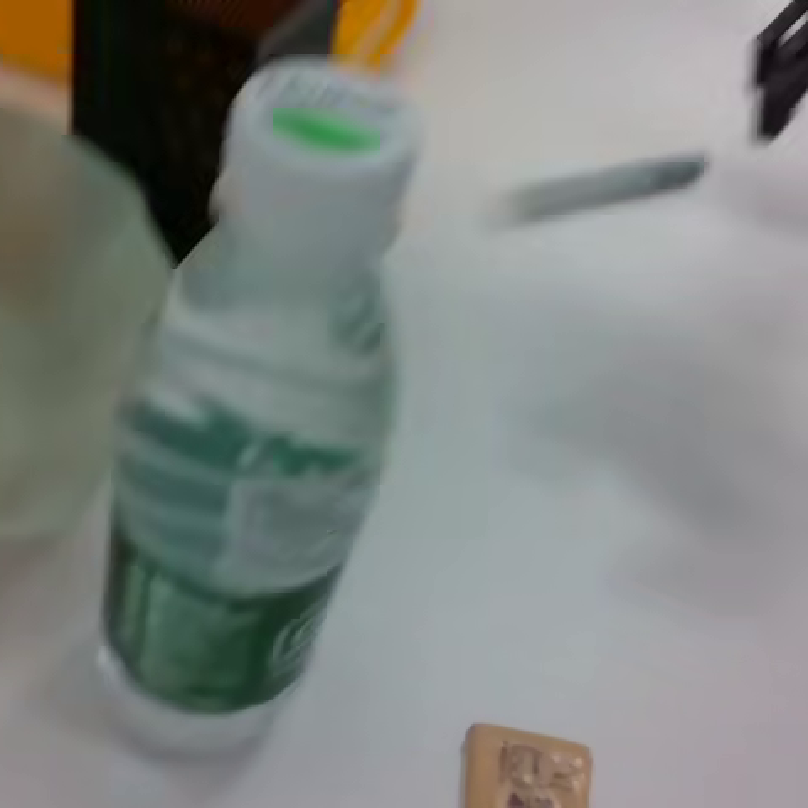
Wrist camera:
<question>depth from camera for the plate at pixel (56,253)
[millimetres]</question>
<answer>approximately 375 mm</answer>
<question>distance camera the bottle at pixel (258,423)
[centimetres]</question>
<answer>approximately 19.3 cm</answer>
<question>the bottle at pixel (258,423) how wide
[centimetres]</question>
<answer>approximately 5.1 cm</answer>
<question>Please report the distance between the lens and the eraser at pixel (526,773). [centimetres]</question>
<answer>approximately 28.2 cm</answer>
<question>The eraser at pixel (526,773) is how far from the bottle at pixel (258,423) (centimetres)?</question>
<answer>approximately 15.0 cm</answer>
